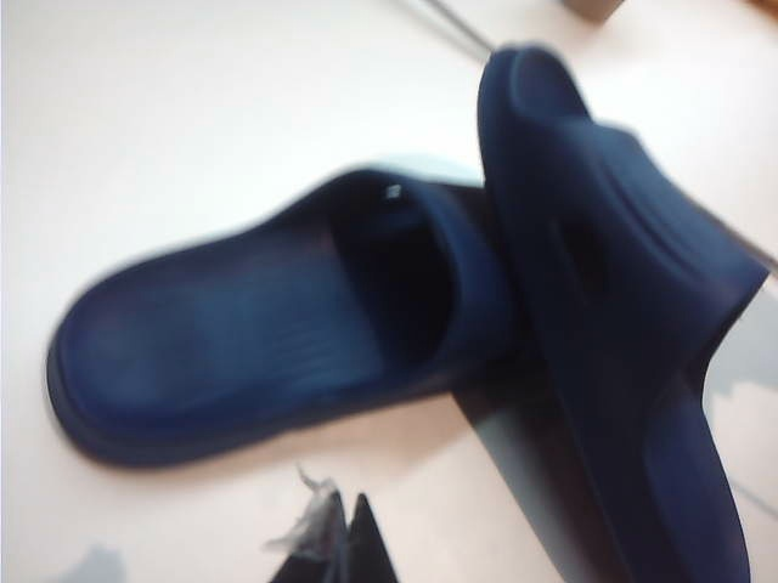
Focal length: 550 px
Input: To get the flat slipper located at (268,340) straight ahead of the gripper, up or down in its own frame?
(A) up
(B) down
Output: (B)
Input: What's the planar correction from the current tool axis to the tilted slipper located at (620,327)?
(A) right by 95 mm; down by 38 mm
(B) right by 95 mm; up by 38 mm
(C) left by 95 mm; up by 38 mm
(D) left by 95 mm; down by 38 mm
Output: (A)
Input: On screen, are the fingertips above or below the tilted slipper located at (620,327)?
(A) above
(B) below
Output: (B)
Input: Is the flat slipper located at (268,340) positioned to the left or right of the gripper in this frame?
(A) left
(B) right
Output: (A)
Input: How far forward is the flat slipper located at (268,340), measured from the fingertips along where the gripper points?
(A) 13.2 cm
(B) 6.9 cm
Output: (A)
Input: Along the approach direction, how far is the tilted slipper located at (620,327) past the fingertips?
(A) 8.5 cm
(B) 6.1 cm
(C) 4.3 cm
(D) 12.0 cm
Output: (D)
